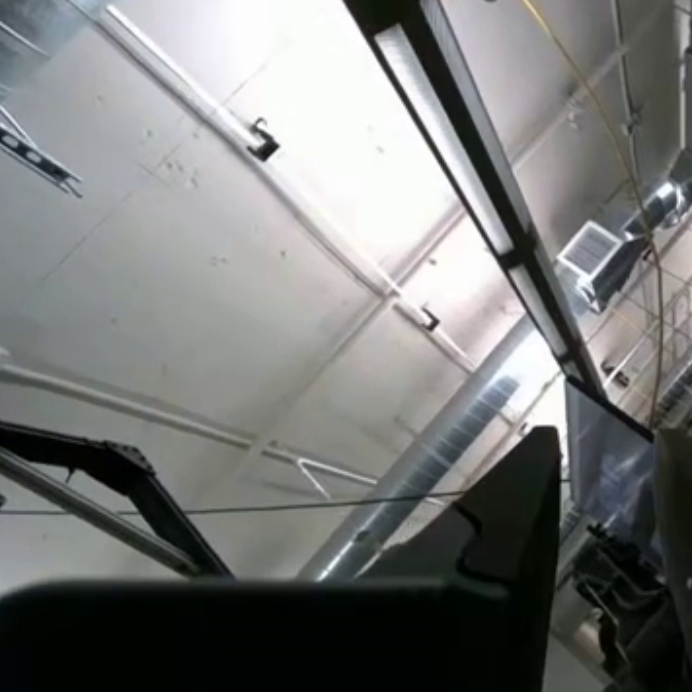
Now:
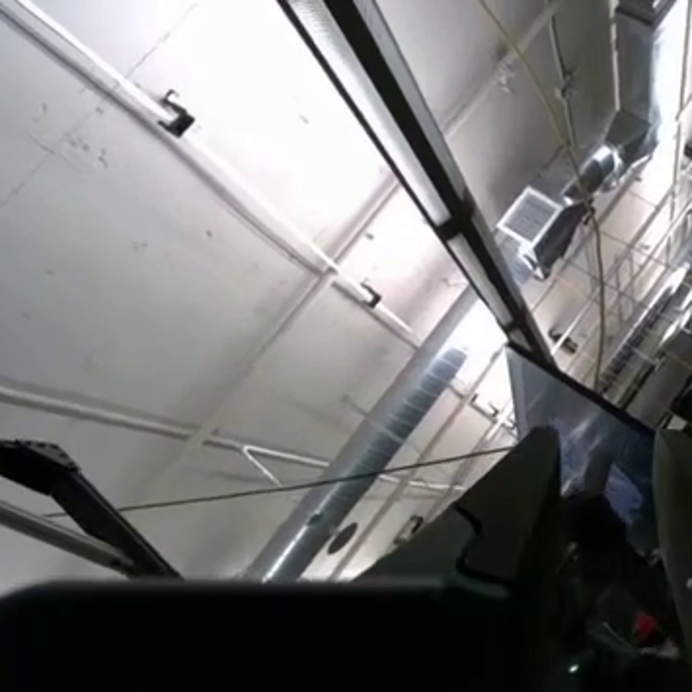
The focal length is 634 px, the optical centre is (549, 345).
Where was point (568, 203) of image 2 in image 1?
[628, 238]
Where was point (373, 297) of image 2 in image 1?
[432, 321]
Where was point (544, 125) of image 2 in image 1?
[609, 161]
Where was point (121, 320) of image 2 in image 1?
[197, 331]
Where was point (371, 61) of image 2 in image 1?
[448, 97]
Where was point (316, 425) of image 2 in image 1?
[369, 443]
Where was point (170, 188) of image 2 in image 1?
[252, 208]
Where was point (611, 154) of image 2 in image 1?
[674, 192]
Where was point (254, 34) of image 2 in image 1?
[339, 68]
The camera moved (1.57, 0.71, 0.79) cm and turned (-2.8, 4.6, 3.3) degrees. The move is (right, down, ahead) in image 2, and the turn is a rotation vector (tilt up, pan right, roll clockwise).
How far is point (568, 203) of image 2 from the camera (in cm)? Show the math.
In image 1: (628, 238)
Lens distortion: small
Without the rotation = (628, 238) rotated by (2.8, -4.6, -3.3) degrees = (570, 204)
Parallax in x = 570 - 568 = 2 px, too small to triangulate
Depth by eye ≈ 396.7 cm
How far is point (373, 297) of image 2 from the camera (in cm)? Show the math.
In image 1: (432, 321)
Lens distortion: small
Without the rotation = (432, 321) rotated by (2.8, -4.6, -3.3) degrees = (376, 298)
Parallax in x = 376 - 373 = 3 px, too small to triangulate
Depth by eye ≈ 346.4 cm
